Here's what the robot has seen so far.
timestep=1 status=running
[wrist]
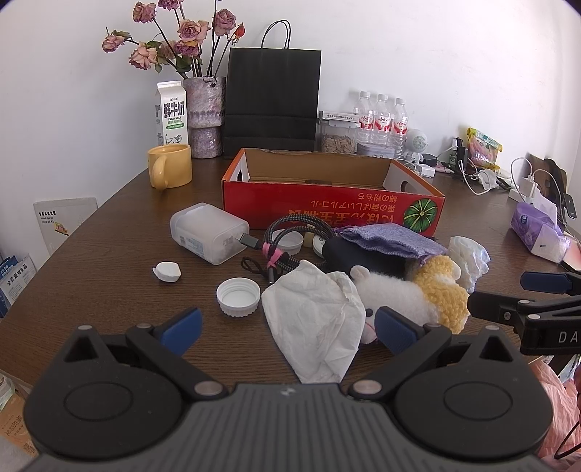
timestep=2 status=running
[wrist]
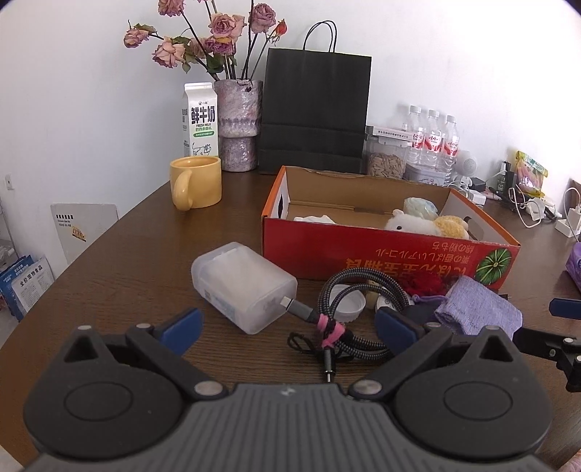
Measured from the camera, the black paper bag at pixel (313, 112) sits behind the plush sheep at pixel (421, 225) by 10 in.
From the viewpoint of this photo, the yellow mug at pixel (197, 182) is 17 in away.
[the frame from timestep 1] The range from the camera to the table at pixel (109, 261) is 11 in.
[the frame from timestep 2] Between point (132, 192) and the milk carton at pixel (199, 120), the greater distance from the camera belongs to point (132, 192).
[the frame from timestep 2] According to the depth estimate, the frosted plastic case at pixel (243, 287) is 9 in from the camera.
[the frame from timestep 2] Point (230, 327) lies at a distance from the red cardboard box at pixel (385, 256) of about 7 in.
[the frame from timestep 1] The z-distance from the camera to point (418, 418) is 2 in.
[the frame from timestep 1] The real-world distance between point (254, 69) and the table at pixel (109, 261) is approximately 24 in.
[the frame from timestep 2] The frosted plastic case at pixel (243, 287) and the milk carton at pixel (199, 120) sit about 19 in from each other.
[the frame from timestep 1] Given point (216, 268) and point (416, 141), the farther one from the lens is point (416, 141).
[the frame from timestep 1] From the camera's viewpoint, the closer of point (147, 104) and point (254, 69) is point (254, 69).
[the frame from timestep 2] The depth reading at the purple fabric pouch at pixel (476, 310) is 8 in.
